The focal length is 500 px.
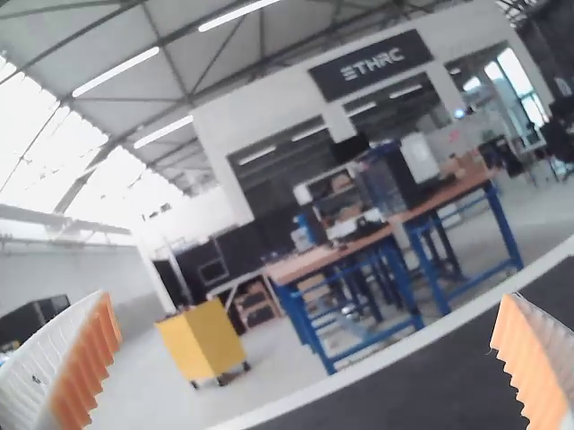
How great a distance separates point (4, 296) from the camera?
18.956 feet

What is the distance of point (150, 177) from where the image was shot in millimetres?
7843

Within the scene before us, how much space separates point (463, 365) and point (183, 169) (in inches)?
296.52

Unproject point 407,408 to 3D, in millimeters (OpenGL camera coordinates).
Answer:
(162, -304, -752)

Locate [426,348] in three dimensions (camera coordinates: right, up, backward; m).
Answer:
(0.252, -0.269, -1.013)

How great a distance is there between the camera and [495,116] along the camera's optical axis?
6.56 m

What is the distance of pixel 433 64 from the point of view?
6.59 m

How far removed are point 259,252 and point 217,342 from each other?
7.713 feet

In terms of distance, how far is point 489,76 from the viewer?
657.7 centimetres

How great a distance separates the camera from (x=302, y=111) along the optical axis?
6.69 m

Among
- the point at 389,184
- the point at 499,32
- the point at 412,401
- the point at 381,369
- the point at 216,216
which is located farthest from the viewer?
the point at 216,216

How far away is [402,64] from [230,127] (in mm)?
2601

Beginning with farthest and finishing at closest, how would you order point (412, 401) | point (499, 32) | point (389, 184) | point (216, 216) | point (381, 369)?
point (216, 216)
point (499, 32)
point (389, 184)
point (381, 369)
point (412, 401)

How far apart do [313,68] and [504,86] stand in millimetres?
2836

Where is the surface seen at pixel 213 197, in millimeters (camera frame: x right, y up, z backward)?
(-1480, 406, -7507)

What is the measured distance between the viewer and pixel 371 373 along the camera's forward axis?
1027mm

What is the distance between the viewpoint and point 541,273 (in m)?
1.08

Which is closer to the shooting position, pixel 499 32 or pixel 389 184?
pixel 389 184

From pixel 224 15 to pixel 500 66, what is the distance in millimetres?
4057

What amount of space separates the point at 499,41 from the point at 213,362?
19.200 ft

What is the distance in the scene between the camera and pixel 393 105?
264.41 inches

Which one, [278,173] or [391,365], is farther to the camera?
[278,173]

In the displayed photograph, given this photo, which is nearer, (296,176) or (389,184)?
(389,184)
